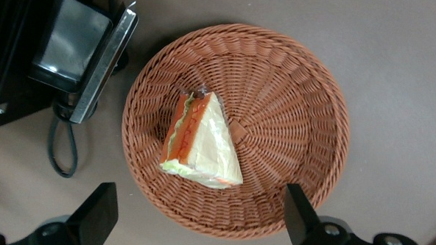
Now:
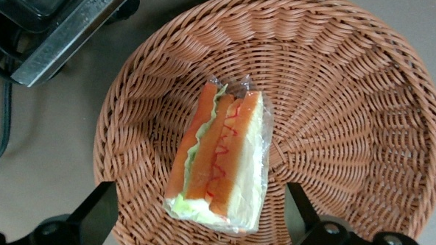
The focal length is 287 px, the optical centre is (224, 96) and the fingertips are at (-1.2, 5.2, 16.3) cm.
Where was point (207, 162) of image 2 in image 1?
[180, 140]
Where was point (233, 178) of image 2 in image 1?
[191, 145]
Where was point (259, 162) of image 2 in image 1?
[219, 135]
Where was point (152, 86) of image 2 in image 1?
[148, 105]
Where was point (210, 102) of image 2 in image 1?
[182, 106]
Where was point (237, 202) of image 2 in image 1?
[196, 157]
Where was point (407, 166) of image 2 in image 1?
[327, 144]
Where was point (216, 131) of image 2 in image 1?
[186, 122]
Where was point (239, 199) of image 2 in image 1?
[198, 156]
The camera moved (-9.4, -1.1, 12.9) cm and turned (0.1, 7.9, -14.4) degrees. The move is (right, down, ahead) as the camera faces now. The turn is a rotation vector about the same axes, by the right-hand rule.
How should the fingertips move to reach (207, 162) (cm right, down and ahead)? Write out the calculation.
Same point in image 1: (180, 140)
Lens distortion: small
With the camera's turn undone = (180, 140) rotated by (-0.1, -7.9, 14.4) degrees = (129, 124)
Shift in x = 129 − 207 = -78 px
Pixels from centre = 129 − 224 = -95 px
Depth = (focal length × move right − pixels from centre × move ahead) ÷ shift = (287 × (-9.4) − (-95) × 12.9) ÷ (-78) = (-2697.8 − (-1225.5)) ÷ (-78) = -1472.3 ÷ (-78) = 18.9 cm
Right of the camera = (x − centre x) × depth ÷ focal length = (207 − 224) × 18.9 ÷ 287 = -1.1 cm
Down from the camera = (y − centre y) × depth ÷ focal length = (162 − 96) × 18.9 ÷ 287 = 4.3 cm
From the fingertips = (right, down, depth) − fingertips = (-1.1, 4.3, 18.9) − (-1.2, 5.2, 16.3) = (0.1, -0.9, 2.6) cm
Between the fingers? no
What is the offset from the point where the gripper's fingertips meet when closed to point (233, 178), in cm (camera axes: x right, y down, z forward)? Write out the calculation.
Same point in image 1: (191, 145)
Lens distortion: small
With the camera's turn undone = (191, 145) rotated by (-0.1, -7.9, 14.4) degrees = (139, 132)
Shift in x = 139 − 233 = -94 px
Pixels from centre = 139 − 224 = -85 px
Depth = (focal length × move right − pixels from centre × move ahead) ÷ shift = (287 × (-9.4) − (-85) × 12.9) ÷ (-94) = (-2697.8 − (-1096.5)) ÷ (-94) = -1601.3 ÷ (-94) = 17.0 cm
Right of the camera = (x − centre x) × depth ÷ focal length = (233 − 224) × 17.0 ÷ 287 = 0.5 cm
Down from the camera = (y − centre y) × depth ÷ focal length = (178 − 96) × 17.0 ÷ 287 = 4.9 cm
From the fingertips = (right, down, depth) − fingertips = (0.5, 4.9, 17.0) − (-1.2, 5.2, 16.3) = (1.7, -0.3, 0.7) cm
Between the fingers? maybe
